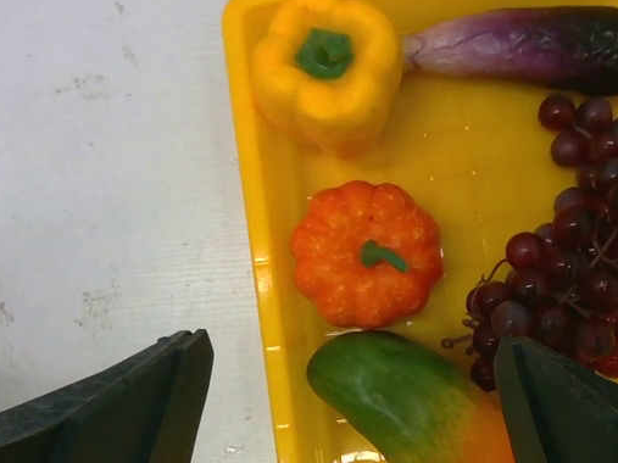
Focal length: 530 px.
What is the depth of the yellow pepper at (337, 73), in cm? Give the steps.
True span ≈ 7.0 cm
Edge pixels: (257, 44), (394, 94)
Span in the image = sqrt((394 - 257)^2 + (94 - 44)^2) = 146 px
Distance from the camera = focal length * true span / span in the image = 530 * 7.0 / 146 = 25.4 cm
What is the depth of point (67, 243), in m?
0.343
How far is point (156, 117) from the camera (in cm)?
34.0
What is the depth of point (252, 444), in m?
0.327
